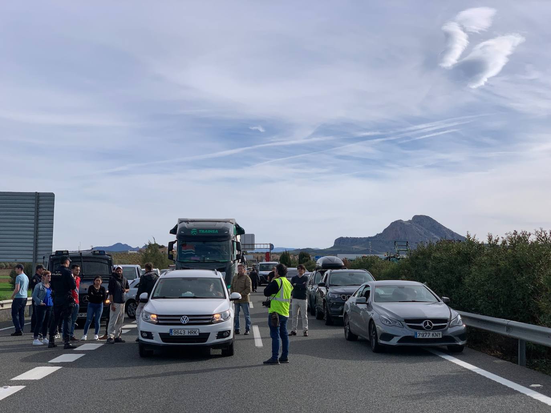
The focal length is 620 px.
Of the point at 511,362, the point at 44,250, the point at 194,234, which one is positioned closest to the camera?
the point at 511,362

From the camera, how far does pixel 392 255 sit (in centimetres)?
6056

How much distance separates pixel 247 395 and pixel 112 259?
13.8 meters

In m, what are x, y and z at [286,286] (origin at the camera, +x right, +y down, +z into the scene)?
(0.19, 1.47, 11.43)

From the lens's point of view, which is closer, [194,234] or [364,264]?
[194,234]

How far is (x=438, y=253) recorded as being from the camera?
20047 millimetres

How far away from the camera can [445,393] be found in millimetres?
8023

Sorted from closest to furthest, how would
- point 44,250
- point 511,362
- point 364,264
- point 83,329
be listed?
1. point 511,362
2. point 83,329
3. point 44,250
4. point 364,264

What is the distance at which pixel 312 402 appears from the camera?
741 centimetres

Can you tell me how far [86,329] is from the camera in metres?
14.8

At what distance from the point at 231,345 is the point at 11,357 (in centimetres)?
418

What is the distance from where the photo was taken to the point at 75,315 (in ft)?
46.8

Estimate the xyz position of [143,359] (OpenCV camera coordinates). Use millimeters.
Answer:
(-2443, 2825, 11539)

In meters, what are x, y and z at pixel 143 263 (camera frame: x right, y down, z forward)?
(-14.36, 6.23, 67.81)

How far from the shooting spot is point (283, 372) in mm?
9867

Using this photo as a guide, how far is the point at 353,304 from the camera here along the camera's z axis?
14453 millimetres

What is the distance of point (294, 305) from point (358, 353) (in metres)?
5.02

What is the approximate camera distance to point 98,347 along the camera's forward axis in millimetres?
13438

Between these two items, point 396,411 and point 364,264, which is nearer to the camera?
point 396,411

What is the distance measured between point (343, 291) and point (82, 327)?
8.09m

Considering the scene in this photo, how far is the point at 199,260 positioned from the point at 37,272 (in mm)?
8318

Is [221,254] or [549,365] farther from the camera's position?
[221,254]

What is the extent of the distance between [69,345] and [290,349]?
4712 mm
